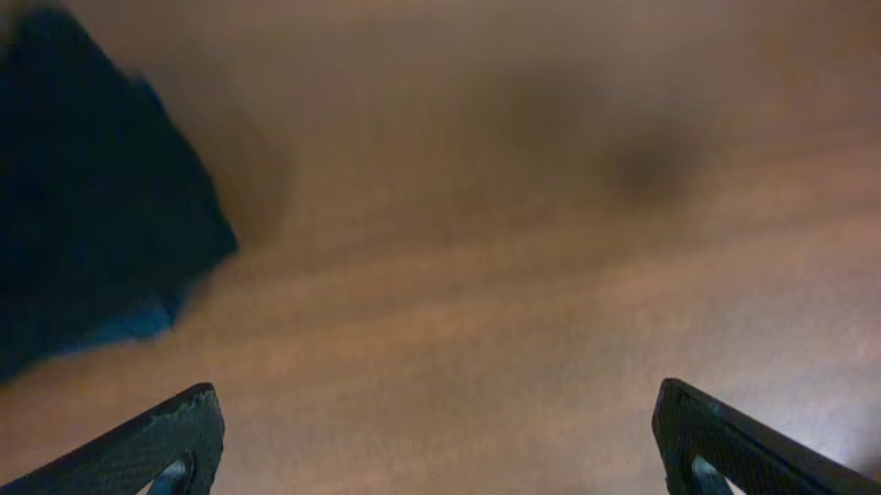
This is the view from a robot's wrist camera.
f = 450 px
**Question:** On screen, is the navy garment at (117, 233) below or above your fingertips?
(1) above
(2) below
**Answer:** (1) above

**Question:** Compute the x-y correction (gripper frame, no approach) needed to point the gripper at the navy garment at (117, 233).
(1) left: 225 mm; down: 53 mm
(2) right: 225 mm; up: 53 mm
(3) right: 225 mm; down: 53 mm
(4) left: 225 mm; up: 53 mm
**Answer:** (1) left: 225 mm; down: 53 mm

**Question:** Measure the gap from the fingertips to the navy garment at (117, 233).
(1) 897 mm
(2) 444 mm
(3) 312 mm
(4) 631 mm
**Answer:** (3) 312 mm

